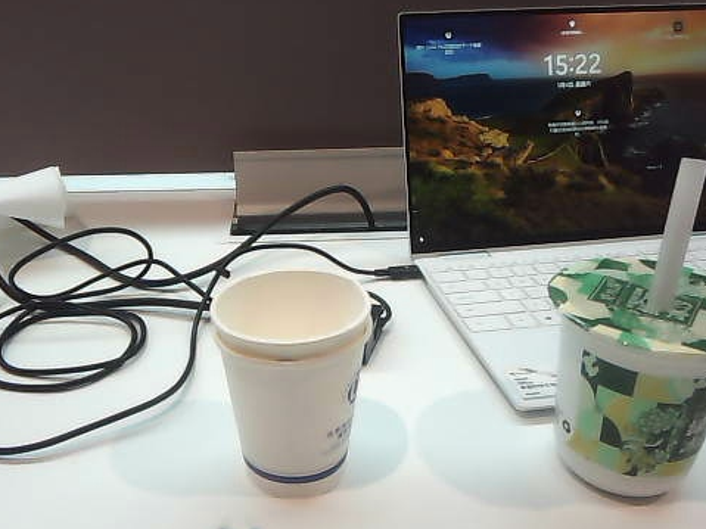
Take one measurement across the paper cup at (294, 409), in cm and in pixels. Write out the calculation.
Physical span ≈ 10.9 cm
Opposite edges: (294, 270), (294, 495)
Span in pixels = 495 - 270 = 225 px
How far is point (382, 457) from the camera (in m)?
0.351
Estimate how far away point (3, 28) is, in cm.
65.5
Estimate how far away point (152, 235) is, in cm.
63.1
